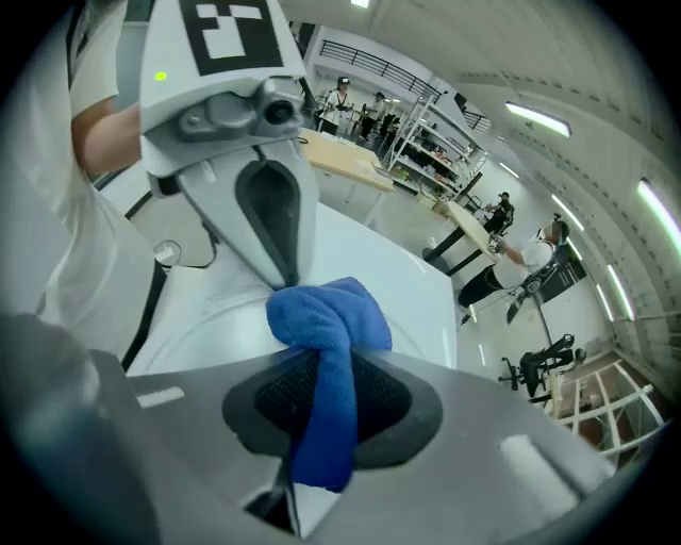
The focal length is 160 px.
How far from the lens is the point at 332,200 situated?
201.1 centimetres

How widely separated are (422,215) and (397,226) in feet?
3.46

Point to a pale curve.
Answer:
(201, 336)

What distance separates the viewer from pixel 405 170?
3090mm

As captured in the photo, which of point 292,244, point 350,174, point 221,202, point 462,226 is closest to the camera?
point 221,202

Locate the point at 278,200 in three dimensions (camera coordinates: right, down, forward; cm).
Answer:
(-4.8, -5.2, 11.6)

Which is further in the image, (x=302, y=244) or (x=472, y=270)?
(x=472, y=270)

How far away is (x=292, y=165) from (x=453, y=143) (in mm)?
4396

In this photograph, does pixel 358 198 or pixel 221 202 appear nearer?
pixel 221 202

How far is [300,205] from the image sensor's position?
0.12 meters

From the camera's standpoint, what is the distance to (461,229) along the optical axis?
1.59 metres

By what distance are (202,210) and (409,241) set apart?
2.37 meters

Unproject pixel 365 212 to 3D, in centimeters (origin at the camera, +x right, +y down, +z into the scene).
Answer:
(35.5, -75.2, 210.8)

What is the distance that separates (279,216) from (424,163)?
436.5 centimetres

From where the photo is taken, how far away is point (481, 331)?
5.810 ft

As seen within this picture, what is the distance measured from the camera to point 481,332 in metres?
1.75

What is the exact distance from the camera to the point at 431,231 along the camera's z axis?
262.2 centimetres

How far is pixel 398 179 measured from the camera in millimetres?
3075
